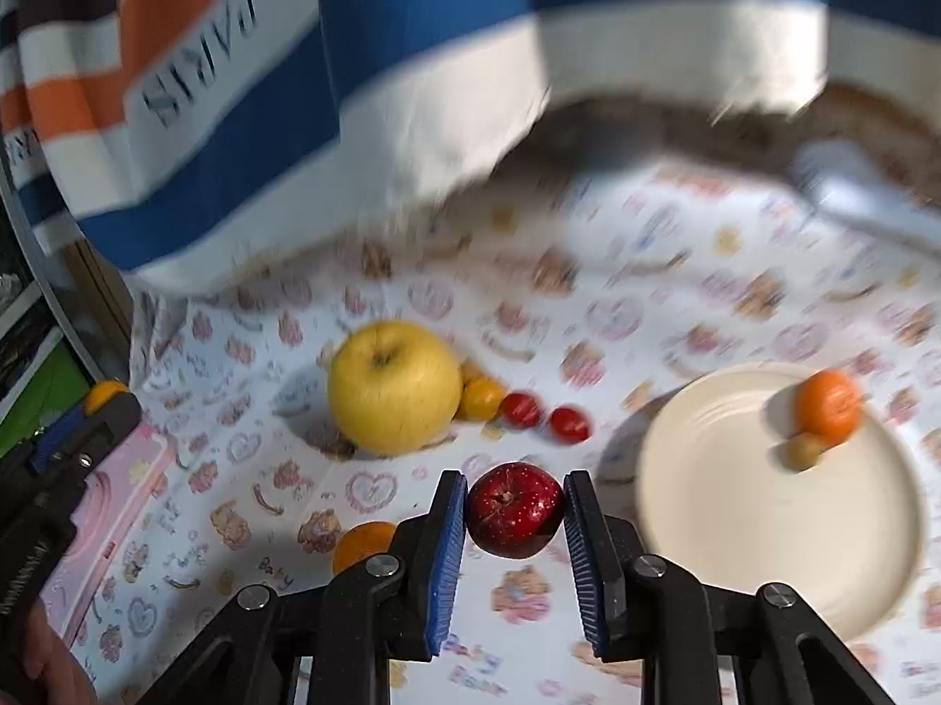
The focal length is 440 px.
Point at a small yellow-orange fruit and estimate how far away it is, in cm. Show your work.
Pixel: (483, 397)
Edges: (479, 422), (487, 375)
Apparent size = sqrt((487 - 479)^2 + (422 - 375)^2) = 48 px
True size ≈ 3.2 cm
Distance = focal length * true size / apparent size = 440 * 3.2 / 48 = 29.3 cm
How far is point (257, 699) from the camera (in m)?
0.041
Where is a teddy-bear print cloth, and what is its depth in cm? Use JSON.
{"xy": [657, 262], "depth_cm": 24.0}
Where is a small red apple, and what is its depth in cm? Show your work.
Pixel: (512, 508)
Edges: (469, 493), (558, 526)
Apparent size = sqrt((558 - 469)^2 + (526 - 493)^2) = 95 px
True size ≈ 2.5 cm
Distance = focal length * true size / apparent size = 440 * 2.5 / 95 = 11.6 cm
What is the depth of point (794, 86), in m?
0.118
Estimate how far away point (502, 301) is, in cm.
29.3
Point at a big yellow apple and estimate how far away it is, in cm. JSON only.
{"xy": [394, 386], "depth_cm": 23.8}
